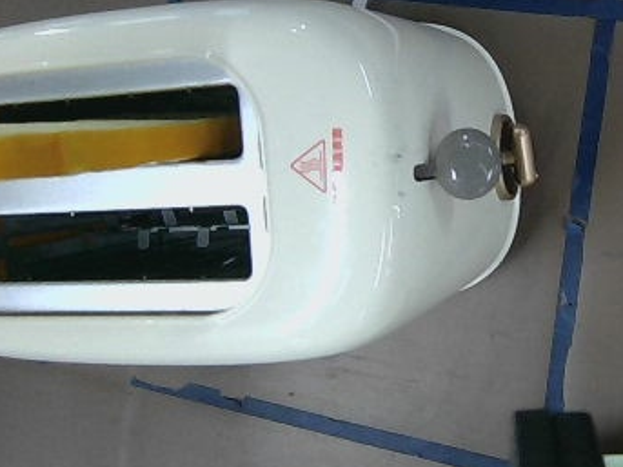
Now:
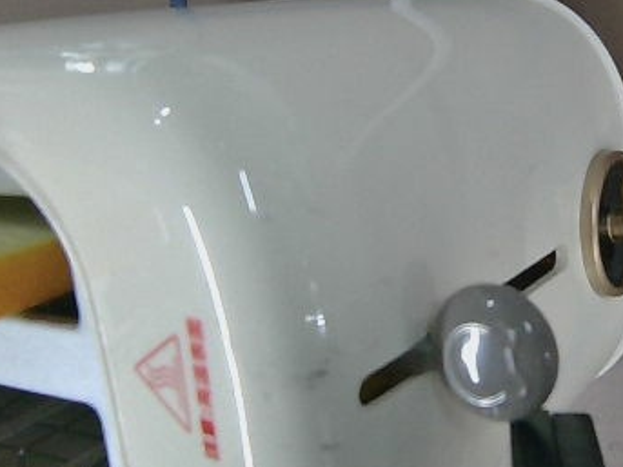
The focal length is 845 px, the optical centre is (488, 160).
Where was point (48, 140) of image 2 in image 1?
[248, 46]
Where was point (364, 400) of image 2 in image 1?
[415, 176]
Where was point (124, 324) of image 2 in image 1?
[287, 140]
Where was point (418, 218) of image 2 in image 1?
[428, 105]
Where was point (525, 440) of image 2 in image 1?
on the gripper
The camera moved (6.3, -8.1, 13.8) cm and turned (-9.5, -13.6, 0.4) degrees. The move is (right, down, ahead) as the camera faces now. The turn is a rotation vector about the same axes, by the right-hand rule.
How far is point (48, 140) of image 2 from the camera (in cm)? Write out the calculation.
Match in image 1: (248, 46)
Lens distortion: small
Without the rotation = (248, 46) rotated by (9.5, 13.6, -0.4) degrees = (449, -94)
Disparity in x = 449 - 48 = 401 px
Pixels from centre = 449 - 488 = -39 px
Depth = (focal length * move right - pixels from centre * move ahead) / disparity = (845 * 6.3 - (-39) * 13.8) / 401 = (5323.5 - (-538.2)) / 401 = 5861.7 / 401 = 14.6 cm
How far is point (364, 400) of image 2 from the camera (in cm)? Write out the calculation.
Match in image 1: (415, 176)
Lens distortion: small
Without the rotation = (415, 176) rotated by (9.5, 13.6, -0.4) degrees = (617, 34)
Disparity in y = 34 - 400 = -366 px
Pixels from centre = 34 - 160 = -126 px
Depth = (focal length * move down - pixels from centre * move ahead) / disparity = (845 * (-8.1) - (-126) * 13.8) / (-366) = (-6844.5 - (-1738.8)) / (-366) = -5105.7 / (-366) = 13.9 cm
